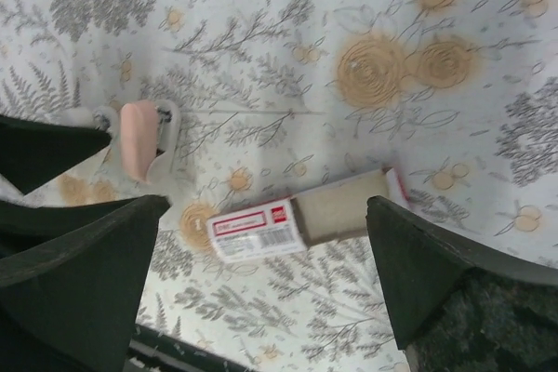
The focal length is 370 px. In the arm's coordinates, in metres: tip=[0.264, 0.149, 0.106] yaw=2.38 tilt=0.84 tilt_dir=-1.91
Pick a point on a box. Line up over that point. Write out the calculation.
Box: pixel (323, 214)
Going straight down, the gripper lands at: (327, 171)
Error right in the image ≈ 0.001 m
Error up in the image ≈ -0.027 m
Image right, in the arm's axes = (cos(yaw), sin(yaw)) = (cos(2.38), sin(2.38)) = (-0.724, 0.690)
Image up, in the arm's axes = (-sin(yaw), cos(yaw)) = (-0.690, -0.724)
Move = error right × image right + error up × image up = 0.001 × (-0.724, 0.690) + (-0.027) × (-0.690, -0.724) = (0.018, 0.020) m
Target = tip + move = (0.264, 0.149) + (0.018, 0.020) = (0.282, 0.169) m
Length of the move = √(0.018² + 0.020²) = 0.027 m
Lined up before moving (within 0.02 m)? 0.027 ≥ 0.02, so no
